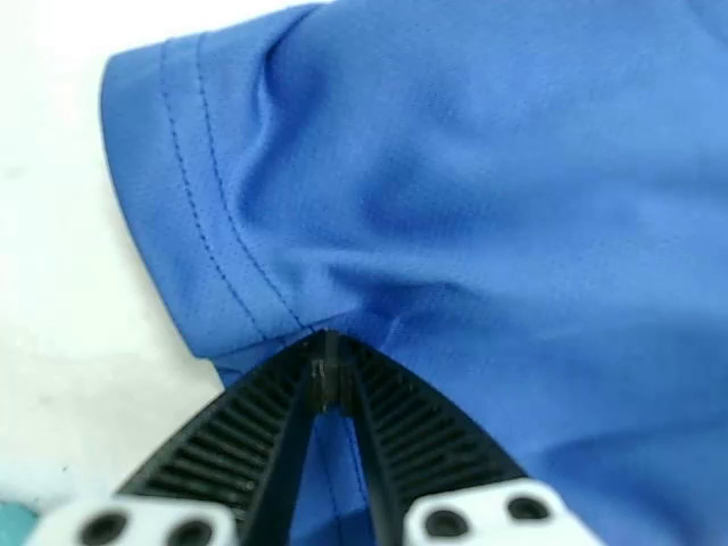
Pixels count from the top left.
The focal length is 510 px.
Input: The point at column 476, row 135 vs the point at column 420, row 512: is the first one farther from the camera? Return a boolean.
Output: True
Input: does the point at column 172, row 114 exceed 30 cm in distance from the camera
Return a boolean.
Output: False
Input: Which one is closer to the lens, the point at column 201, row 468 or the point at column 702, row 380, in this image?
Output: point at column 201, row 468
